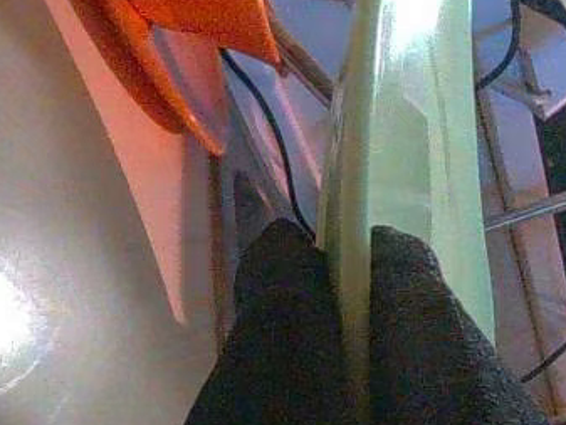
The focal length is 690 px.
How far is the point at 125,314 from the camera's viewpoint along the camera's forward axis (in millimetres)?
201

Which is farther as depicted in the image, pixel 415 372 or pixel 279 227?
pixel 279 227

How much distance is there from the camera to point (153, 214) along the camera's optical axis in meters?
0.257

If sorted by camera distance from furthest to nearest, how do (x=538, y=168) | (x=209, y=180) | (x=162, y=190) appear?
(x=538, y=168) > (x=209, y=180) > (x=162, y=190)

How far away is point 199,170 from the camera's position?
350 mm

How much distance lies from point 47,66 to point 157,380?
10.2cm

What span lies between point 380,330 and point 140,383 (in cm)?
13.9

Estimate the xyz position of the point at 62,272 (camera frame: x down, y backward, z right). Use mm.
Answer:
(15, -173, -56)

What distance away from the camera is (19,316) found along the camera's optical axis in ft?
0.482

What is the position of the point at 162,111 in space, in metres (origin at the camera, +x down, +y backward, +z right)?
(-0.047, -0.319, -0.057)

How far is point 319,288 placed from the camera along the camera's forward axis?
3.01 inches

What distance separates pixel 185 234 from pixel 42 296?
0.131 meters

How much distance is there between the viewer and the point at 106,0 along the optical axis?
0.265 m

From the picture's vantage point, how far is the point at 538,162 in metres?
0.646

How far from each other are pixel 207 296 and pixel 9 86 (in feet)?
0.458

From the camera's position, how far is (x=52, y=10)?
22.6 centimetres

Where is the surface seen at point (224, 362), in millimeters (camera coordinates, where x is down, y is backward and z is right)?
(15, -69, -6)

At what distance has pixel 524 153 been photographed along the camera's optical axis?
2.099 feet

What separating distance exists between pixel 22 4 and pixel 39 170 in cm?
6.0

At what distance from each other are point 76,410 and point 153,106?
0.585 feet

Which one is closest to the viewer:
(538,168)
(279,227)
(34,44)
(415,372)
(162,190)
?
(415,372)

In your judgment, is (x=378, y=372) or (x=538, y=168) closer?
(x=378, y=372)
